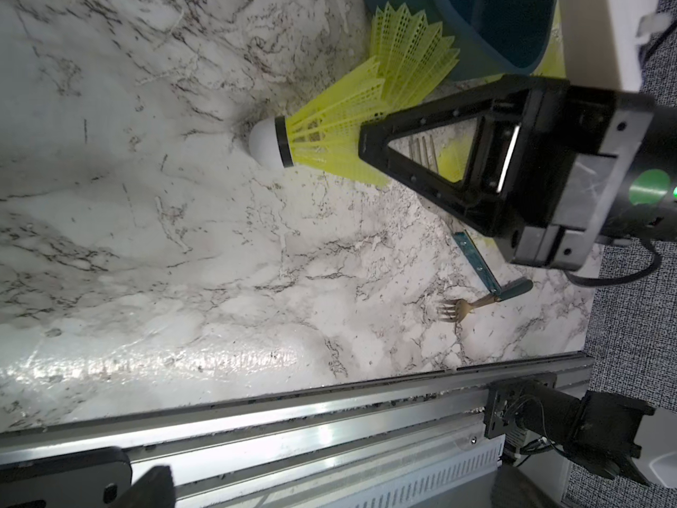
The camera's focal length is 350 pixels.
Which ways, and how much each, should the gripper shift so its fingertips land on the corner shuttlecock at (314,138)? Roughly is fine. Answer in a sentence.
Using the gripper's own axes, the move from the fingertips to the corner shuttlecock at (314,138) is 6mm to the left, 66mm up and 150mm forward.

